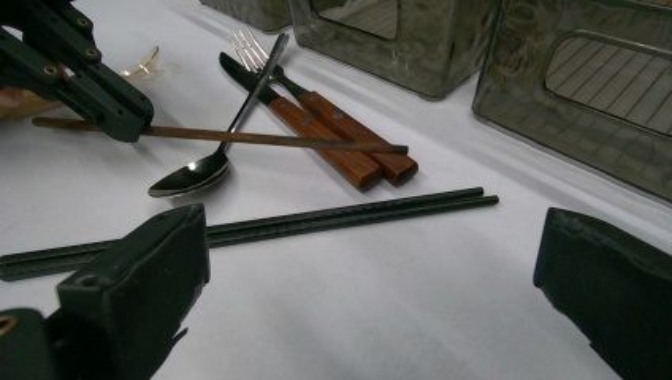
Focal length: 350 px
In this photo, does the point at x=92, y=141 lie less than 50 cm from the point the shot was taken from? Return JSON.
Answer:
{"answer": true}
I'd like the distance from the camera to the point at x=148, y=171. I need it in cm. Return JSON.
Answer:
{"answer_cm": 20.9}
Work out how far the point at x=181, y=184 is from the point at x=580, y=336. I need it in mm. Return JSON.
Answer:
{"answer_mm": 188}
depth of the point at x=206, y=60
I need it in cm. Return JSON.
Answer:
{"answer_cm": 29.9}
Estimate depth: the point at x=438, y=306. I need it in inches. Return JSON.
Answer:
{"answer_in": 5.4}
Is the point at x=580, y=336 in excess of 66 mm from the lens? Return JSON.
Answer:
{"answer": true}
